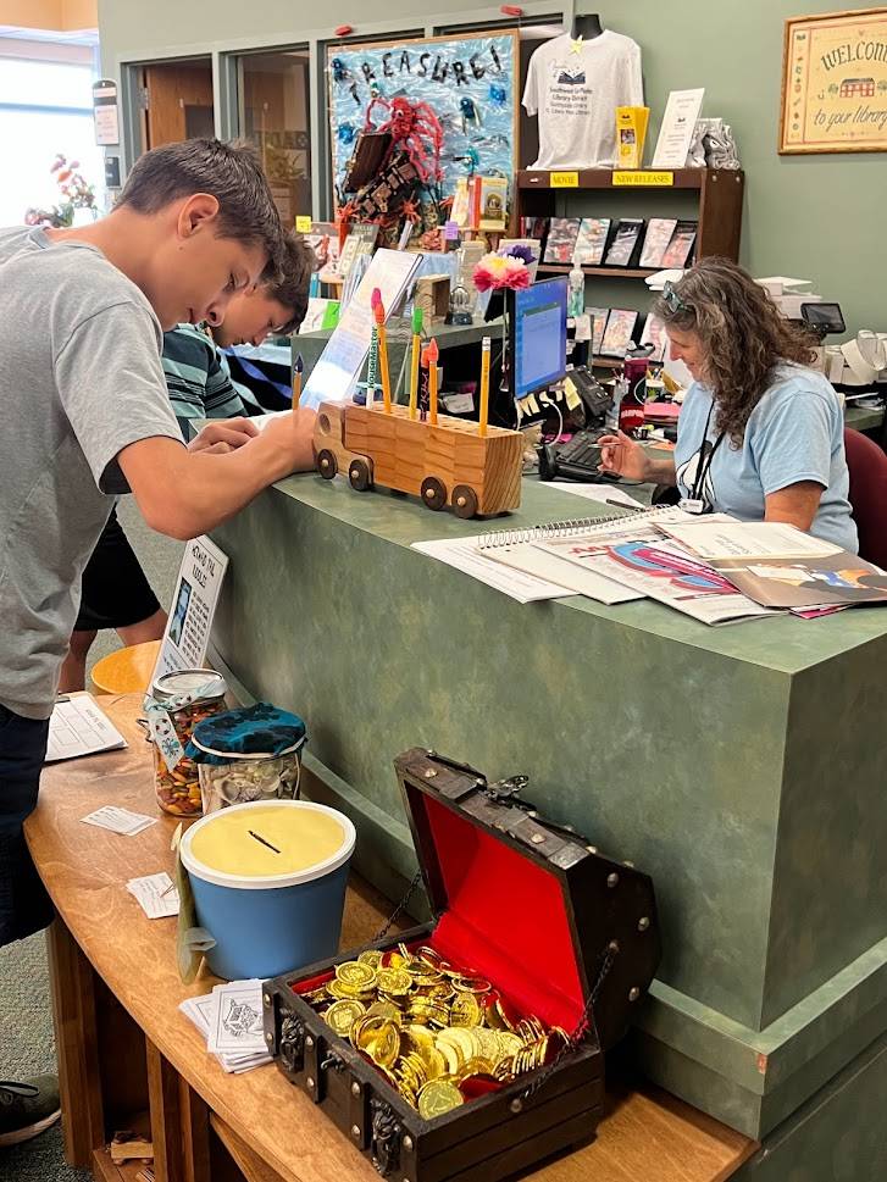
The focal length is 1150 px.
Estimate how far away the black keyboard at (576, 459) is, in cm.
345.7
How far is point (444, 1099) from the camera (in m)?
1.017
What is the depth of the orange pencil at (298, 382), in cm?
183.1
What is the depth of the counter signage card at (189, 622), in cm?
193.1
